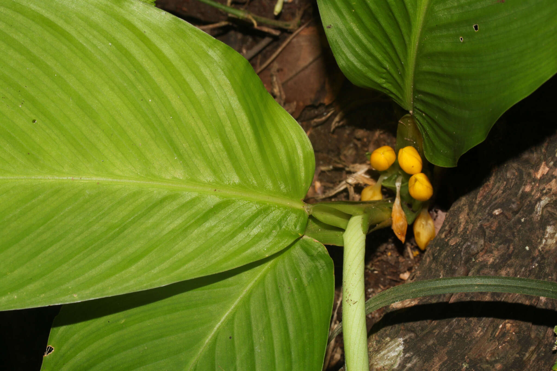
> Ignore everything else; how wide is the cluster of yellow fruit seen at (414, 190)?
3.1cm
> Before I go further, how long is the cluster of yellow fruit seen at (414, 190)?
4.8cm
